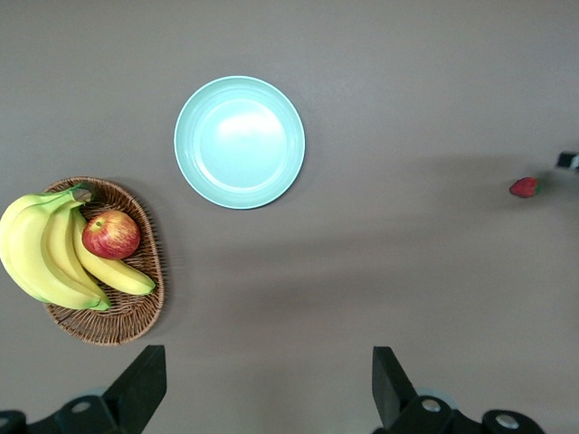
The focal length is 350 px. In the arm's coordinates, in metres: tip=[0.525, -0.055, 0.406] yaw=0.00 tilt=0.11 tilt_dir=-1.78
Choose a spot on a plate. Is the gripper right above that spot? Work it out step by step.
Plate: pixel (240, 139)
Spot straight below the gripper: (291, 210)
Offset right in the picture: about -0.078 m
Offset up in the picture: about 0.114 m
Picture right, in the arm's axes = (cos(yaw), sin(yaw)) = (cos(0.00), sin(0.00)) = (1.000, 0.000)
Picture up, in the arm's axes = (-sin(yaw), cos(yaw)) = (0.000, 1.000)
Move = offset right * picture right + offset up * picture up = -0.078 * (1.000, 0.000) + 0.114 * (0.000, 1.000) = (-0.078, 0.114) m
Target = tip + move = (0.525, -0.055) + (-0.078, 0.114) = (0.447, 0.059) m
Length of the move = sqrt((-0.078)^2 + 0.114^2) = 0.138 m
Lined up (within 0.02 m)? 0.138 >= 0.02, so no
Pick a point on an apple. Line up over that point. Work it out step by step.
Apple: pixel (111, 234)
Spot straight below the gripper: (291, 210)
Offset right in the picture: about -0.261 m
Offset up in the picture: about -0.020 m
Picture right, in the arm's axes = (cos(yaw), sin(yaw)) = (cos(0.00), sin(0.00)) = (1.000, 0.000)
Picture up, in the arm's axes = (-sin(yaw), cos(yaw)) = (0.000, 1.000)
Move = offset right * picture right + offset up * picture up = -0.261 * (1.000, 0.000) + (-0.020) * (0.000, 1.000) = (-0.261, -0.020) m
Target = tip + move = (0.525, -0.055) + (-0.261, -0.020) = (0.264, -0.075) m
Length of the move = sqrt((-0.261)^2 + (-0.020)^2) = 0.262 m
Lined up already (within 0.02 m)? 0.262 >= 0.02, so no
